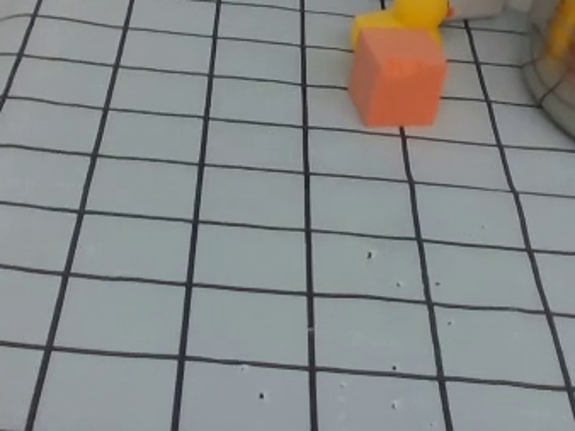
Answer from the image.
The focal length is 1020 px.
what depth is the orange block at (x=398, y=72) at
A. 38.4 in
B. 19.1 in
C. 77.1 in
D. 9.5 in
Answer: B.
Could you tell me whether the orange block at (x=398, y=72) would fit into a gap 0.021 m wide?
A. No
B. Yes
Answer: A.
